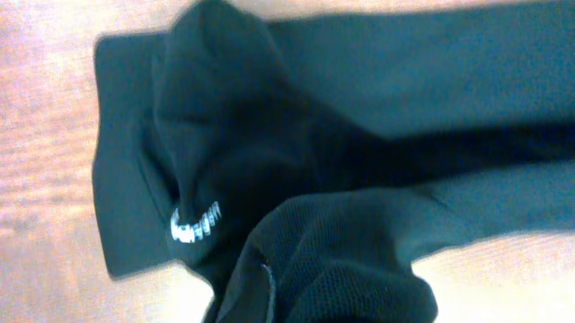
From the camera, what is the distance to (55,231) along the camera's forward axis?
23.0 cm

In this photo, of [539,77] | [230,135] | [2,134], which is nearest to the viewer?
[230,135]

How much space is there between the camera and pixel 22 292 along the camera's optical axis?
0.22 m

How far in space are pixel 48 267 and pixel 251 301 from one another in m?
0.25

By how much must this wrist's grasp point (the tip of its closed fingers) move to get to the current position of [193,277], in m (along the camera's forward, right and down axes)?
(0.134, -0.075, 0.058)

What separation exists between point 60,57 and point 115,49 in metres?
0.05

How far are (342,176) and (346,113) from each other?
0.183 feet

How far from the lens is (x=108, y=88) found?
9.67 inches

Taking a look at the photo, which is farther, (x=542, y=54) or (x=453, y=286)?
(x=542, y=54)

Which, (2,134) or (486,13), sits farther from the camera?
(486,13)

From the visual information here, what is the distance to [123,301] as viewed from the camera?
224 mm

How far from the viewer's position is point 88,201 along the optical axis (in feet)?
0.77

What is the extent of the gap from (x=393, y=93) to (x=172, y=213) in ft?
0.69

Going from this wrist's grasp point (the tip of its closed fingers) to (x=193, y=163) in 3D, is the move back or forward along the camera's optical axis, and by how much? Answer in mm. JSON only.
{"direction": "forward", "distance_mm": 109}

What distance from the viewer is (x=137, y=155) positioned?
0.773ft

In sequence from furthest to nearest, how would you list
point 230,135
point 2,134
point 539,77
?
point 539,77, point 2,134, point 230,135

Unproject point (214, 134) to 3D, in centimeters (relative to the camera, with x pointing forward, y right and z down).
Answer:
(21.4, -5.6, -2.1)

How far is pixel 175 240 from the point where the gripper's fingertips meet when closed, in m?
0.12

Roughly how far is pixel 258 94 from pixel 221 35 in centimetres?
5.4

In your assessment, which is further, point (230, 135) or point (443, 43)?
point (443, 43)

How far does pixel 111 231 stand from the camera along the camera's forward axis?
0.748 ft

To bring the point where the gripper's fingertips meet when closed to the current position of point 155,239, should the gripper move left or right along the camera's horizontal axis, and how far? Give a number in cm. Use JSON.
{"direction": "left", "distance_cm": 10.4}

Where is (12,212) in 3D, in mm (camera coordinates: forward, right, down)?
(230, -222, 40)

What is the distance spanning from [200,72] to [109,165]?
0.353 ft

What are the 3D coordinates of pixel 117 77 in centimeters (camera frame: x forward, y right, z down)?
(24.7, -14.7, -7.2)

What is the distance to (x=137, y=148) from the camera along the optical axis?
0.24 metres

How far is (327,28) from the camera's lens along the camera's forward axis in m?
0.26
